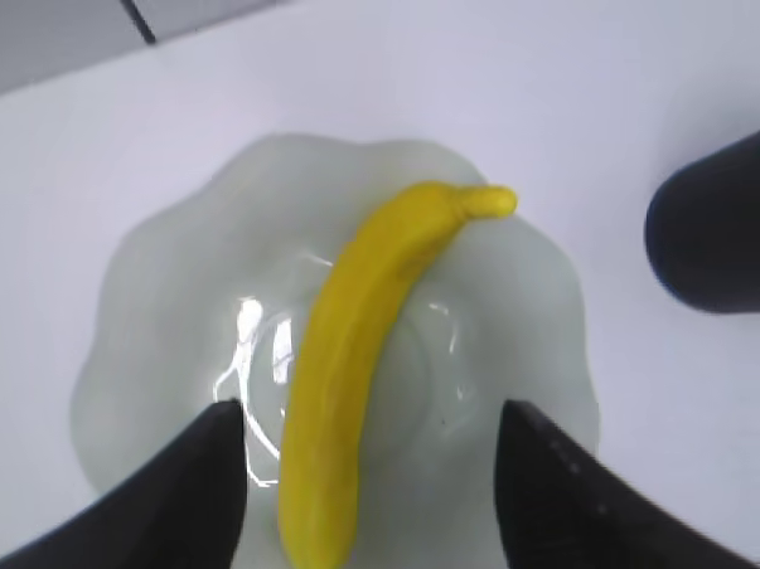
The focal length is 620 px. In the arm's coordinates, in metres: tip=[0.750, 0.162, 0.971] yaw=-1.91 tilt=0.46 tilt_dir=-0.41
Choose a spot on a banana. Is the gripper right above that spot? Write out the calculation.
Banana: pixel (351, 377)
Going straight down, the gripper lands at: (349, 379)
Error right in the image ≈ 0.001 m
Error up in the image ≈ 0.001 m
Image right, in the arm's axes = (cos(yaw), sin(yaw)) = (cos(-1.91), sin(-1.91)) = (-0.333, -0.943)
Image up, in the arm's axes = (-sin(yaw), cos(yaw)) = (0.943, -0.333)
Move = error right · image right + error up · image up = 0.001 · (-0.333, -0.943) + 0.001 · (0.943, -0.333) = (0.001, -0.001) m
Goal = tip + move = (0.750, 0.162) + (0.001, -0.001) = (0.751, 0.161) m
Length of the move = √(0.001² + (-0.001)²) = 0.001 m
Lined up (within 0.02 m)? 0.001 < 0.02, so yes
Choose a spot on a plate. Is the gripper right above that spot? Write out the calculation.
Plate: pixel (166, 316)
Going straight down, the gripper lands at: (349, 379)
Error right in the image ≈ -0.083 m
Error up in the image ≈ 0.028 m
Image right, in the arm's axes = (cos(yaw), sin(yaw)) = (cos(-1.91), sin(-1.91)) = (-0.333, -0.943)
Image up, in the arm's axes = (-sin(yaw), cos(yaw)) = (0.943, -0.333)
Move = error right · image right + error up · image up = -0.083 · (-0.333, -0.943) + 0.028 · (0.943, -0.333) = (0.054, 0.069) m
Goal = tip + move = (0.750, 0.162) + (0.054, 0.069) = (0.804, 0.231) m
Length of the move = √(0.054² + 0.069²) = 0.088 m
Lined up (within 0.02 m)? 0.088 ≥ 0.02, so no
